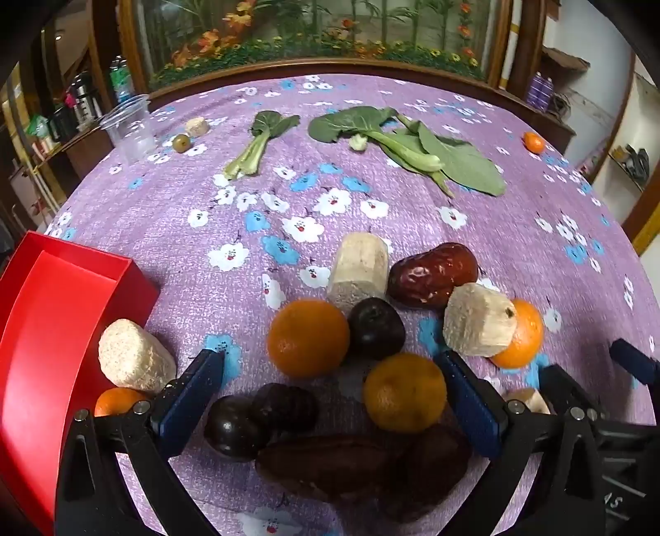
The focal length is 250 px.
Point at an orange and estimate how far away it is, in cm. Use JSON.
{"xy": [308, 337], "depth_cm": 9.0}
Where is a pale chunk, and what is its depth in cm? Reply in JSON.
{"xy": [479, 317], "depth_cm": 8.8}
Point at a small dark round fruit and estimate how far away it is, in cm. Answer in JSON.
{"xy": [232, 432], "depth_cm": 7.4}
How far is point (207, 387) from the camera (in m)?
0.090
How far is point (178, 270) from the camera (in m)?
0.141
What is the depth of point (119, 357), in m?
0.079
